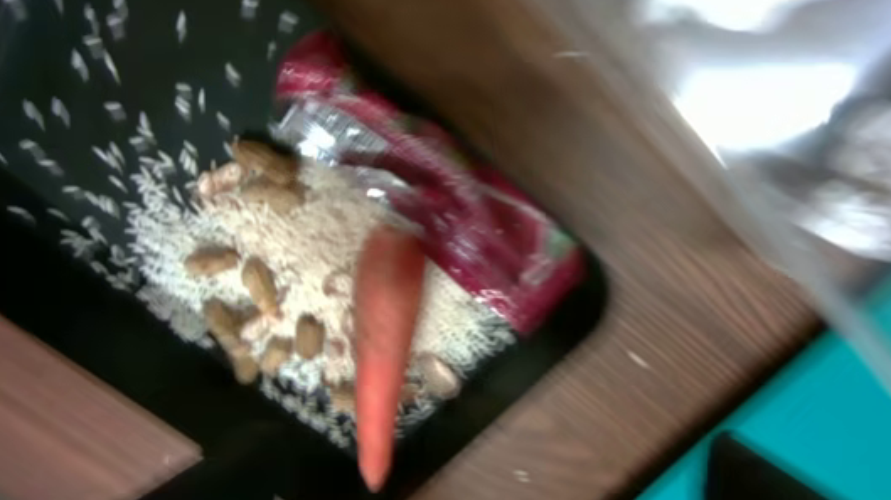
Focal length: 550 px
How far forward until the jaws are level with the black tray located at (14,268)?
Around 6.0 in.
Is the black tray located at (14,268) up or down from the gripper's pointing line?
Down.
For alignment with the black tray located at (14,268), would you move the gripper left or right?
Left.
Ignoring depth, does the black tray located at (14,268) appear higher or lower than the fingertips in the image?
Higher.
